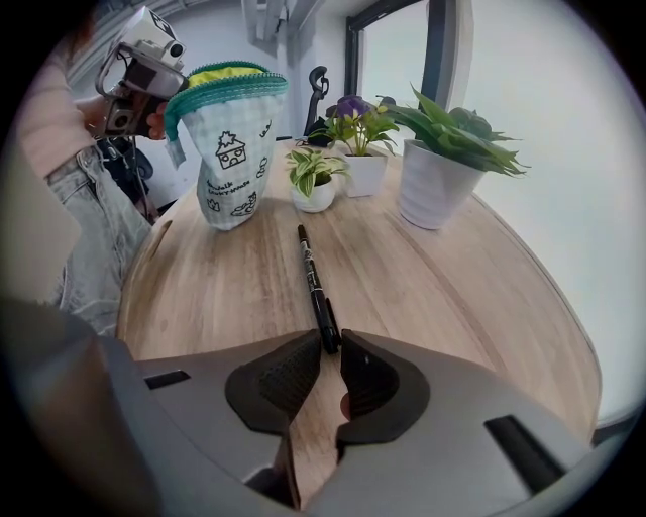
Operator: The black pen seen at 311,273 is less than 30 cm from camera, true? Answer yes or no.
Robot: Yes.
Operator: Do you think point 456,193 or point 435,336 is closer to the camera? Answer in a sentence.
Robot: Of point 435,336 and point 456,193, the one nearer the lens is point 435,336.
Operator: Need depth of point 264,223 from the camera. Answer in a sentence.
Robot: The picture puts point 264,223 at a depth of 19.8 cm.
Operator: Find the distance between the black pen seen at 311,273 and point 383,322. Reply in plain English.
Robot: Straight-line distance, the black pen seen at 311,273 to point 383,322: 7.5 cm.
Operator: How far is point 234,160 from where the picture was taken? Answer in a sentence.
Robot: Point 234,160 sits 12.6 cm from the camera.
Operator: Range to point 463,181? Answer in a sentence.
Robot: Along the camera's viewing axis, point 463,181 is 11.6 cm out.
